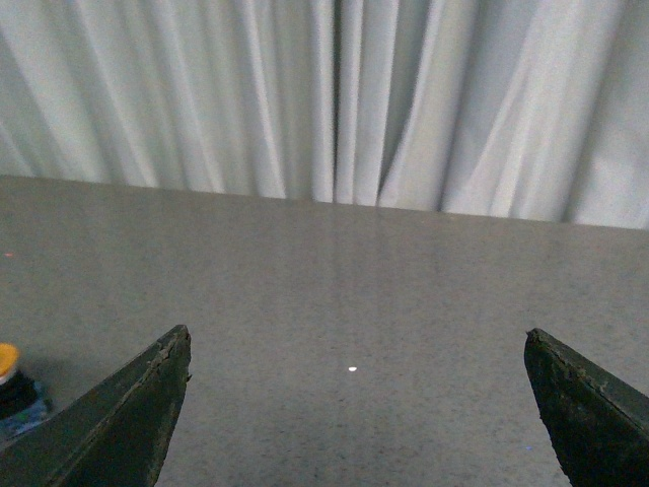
Operator: Is the spot at pixel column 598, row 93 or is the spot at pixel column 437, row 387 the farther one from the camera?
Robot: the spot at pixel column 598, row 93
Operator: Give me the depth of the spot at pixel column 407, row 406. Roughly is fine. Spell it out.
Robot: three hundred forty-seven millimetres
Operator: depth of the spot at pixel column 586, row 188
Roughly is fine. Spell it out.
Robot: five hundred eighty millimetres
Operator: From the camera, how far is the spot at pixel column 352, row 89? Roughly is fine. Spell it out.
Robot: five hundred sixty-nine millimetres
Operator: Camera distance of the spot at pixel column 216, row 201? Roughly is fine. Spell it out.
Robot: seven hundred nineteen millimetres
Operator: From where this photo was taken, how far away is the spot at pixel column 586, row 110? Roughly is fine. Spell it out.
Robot: five hundred forty millimetres
